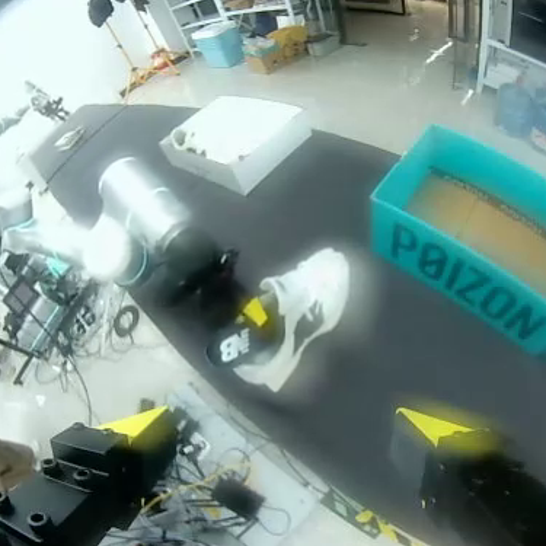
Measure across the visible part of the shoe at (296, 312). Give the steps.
Real size ≈ 26.0 cm
Endpoints: (271, 388), (316, 253)
Apparent size = √((316 − 271)² + (388 − 253)²) = 142 px
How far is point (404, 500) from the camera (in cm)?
40.5
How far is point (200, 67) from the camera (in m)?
3.26
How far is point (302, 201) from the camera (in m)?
0.70
